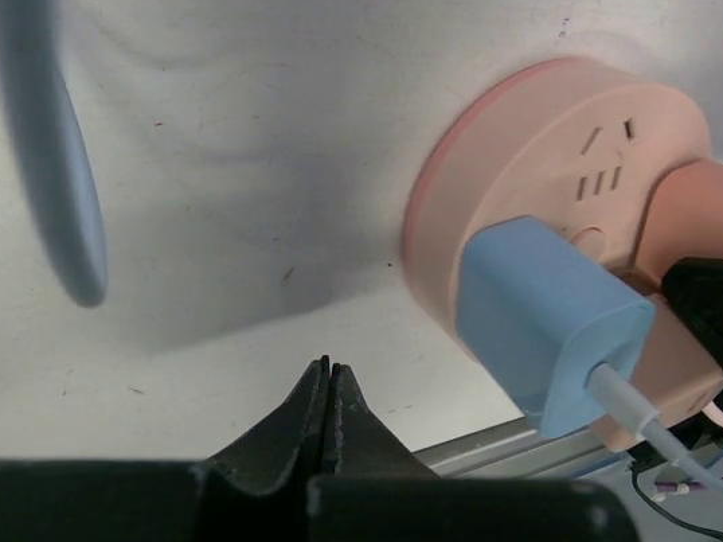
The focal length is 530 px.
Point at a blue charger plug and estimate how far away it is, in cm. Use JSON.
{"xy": [546, 315], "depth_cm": 12.2}
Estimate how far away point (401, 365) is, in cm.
20.7
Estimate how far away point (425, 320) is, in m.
0.198
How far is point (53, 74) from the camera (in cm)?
10.7
